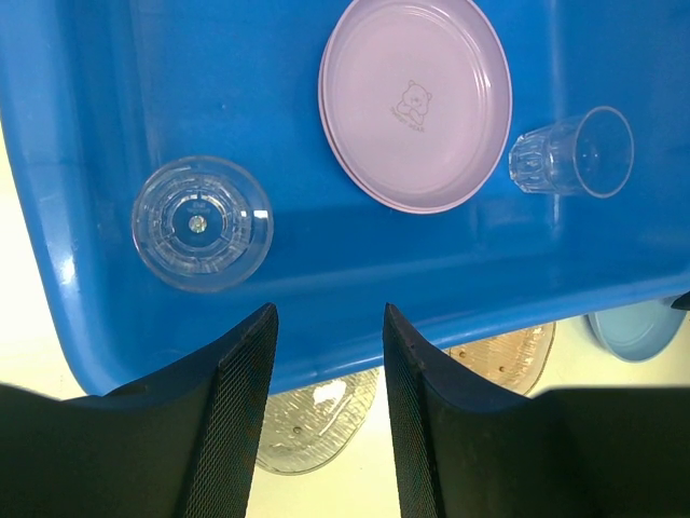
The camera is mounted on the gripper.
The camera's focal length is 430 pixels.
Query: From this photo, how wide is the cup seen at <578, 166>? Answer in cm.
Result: 7.1
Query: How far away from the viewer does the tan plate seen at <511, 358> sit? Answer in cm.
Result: 48.8
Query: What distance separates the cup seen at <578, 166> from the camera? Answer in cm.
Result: 38.5
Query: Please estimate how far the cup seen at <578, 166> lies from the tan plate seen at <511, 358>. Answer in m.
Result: 0.225
